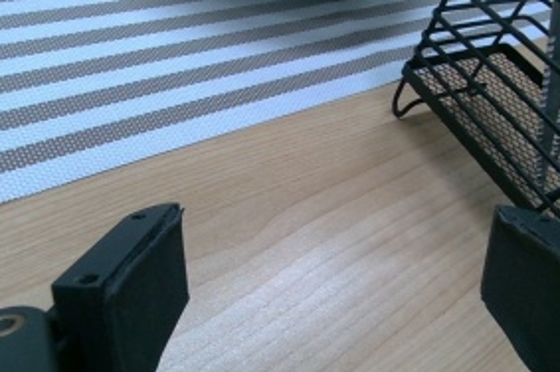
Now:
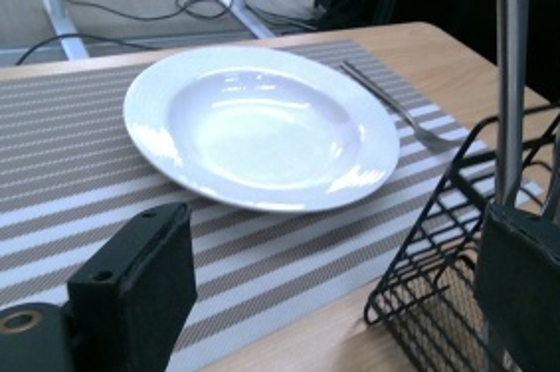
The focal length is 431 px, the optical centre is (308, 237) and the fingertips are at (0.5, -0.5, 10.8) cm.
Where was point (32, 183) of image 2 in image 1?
out of view
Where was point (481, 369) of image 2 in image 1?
[524, 161]
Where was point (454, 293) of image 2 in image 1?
[494, 91]
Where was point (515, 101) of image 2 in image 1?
out of view
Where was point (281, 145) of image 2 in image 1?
out of view
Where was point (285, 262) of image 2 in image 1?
[304, 54]
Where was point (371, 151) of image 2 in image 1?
out of view
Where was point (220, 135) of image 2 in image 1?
out of view
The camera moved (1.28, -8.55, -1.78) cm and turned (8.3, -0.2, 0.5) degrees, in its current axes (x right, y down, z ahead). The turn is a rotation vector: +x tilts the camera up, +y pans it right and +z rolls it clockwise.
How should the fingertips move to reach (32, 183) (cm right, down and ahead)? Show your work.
In image 1: out of view, so can't triangulate
Depth ≈ 28.3 cm
Right of the camera ≈ -18.3 cm
Down from the camera ≈ -3.6 cm
Offset = (right, down, depth) - fingertips = (-18.3, -3.6, 28.3) - (0.5, -0.5, 10.8) = (-18.8, -3.1, 17.5) cm
Would the fingertips close on that exact spot? no
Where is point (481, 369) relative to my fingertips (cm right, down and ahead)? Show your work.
In image 1: (524, 161)
Lens distortion: small
With the camera's turn undone = (524, 161) rotated by (-8.3, 0.2, -0.5) degrees = (522, 222)
Parallax in y = 222 - 369 = -147 px
Pixels from centre = 222 - 237 = -15 px
Depth = (focal length · move down - pixels from centre · move ahead) / parallax = (431 · (-8.55) - (-15) · (-1.78)) / (-147) = (-3685.05 - 26.7) / (-147) = -3711.75 / (-147) = 25.2 cm
Right of the camera = (x - centre x) · depth / focal length = (481 - 308) · 25.2 / 431 = 10.1 cm
Down from the camera = (y - centre y) · depth / focal length = (369 - 237) · 25.2 / 431 = 7.7 cm
Offset = (right, down, depth) - fingertips = (10.1, 7.7, 25.2) - (0.5, -0.5, 10.8) = (9.6, 8.2, 14.4) cm
Would the fingertips close on that exact spot? no
